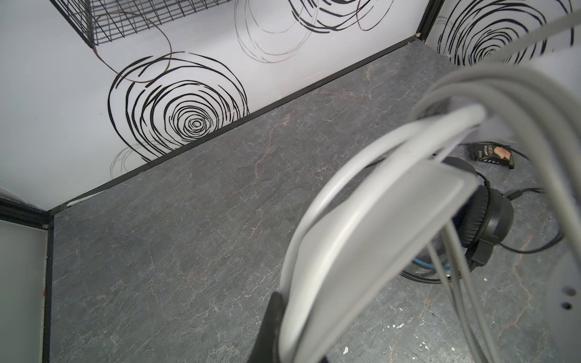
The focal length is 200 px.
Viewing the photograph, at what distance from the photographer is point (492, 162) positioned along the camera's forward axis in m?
0.436

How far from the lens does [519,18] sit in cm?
47.5

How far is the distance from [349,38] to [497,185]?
487mm

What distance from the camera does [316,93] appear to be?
0.574m

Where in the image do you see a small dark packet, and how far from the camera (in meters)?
(490, 153), 0.432 meters

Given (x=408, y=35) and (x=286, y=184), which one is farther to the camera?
(x=408, y=35)

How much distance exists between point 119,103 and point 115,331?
0.419 meters

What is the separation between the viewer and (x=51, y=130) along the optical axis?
0.406m

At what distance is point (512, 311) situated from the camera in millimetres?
330

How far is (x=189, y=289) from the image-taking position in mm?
387

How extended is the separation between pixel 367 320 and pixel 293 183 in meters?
0.276

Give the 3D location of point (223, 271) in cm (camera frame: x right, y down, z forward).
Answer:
(-12.7, 15.8, 39.5)

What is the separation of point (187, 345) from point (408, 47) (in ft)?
2.932

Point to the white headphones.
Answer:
(362,235)

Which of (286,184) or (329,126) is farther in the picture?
(329,126)

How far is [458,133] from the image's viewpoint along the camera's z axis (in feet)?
0.201

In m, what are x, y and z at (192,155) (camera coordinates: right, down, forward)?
(-0.248, -0.071, 0.521)

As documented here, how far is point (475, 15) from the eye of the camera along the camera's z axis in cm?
54.4

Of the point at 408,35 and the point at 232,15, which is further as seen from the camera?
the point at 408,35
